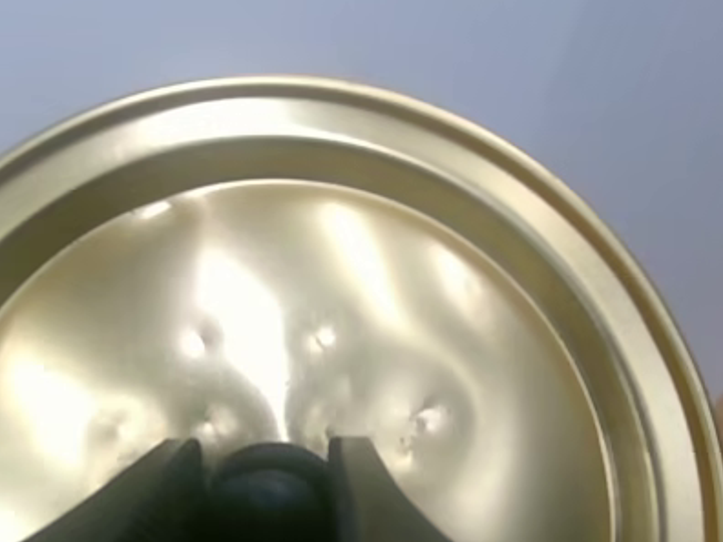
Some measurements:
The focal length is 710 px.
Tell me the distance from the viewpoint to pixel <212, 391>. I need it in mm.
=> about 151 mm
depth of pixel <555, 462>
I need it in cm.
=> about 15.5 cm
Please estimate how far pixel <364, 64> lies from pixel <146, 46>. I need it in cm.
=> about 11.2 cm
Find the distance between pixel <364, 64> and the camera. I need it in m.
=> about 0.371 m
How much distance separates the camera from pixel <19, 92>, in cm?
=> about 29.1 cm
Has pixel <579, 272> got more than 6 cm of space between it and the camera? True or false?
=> true
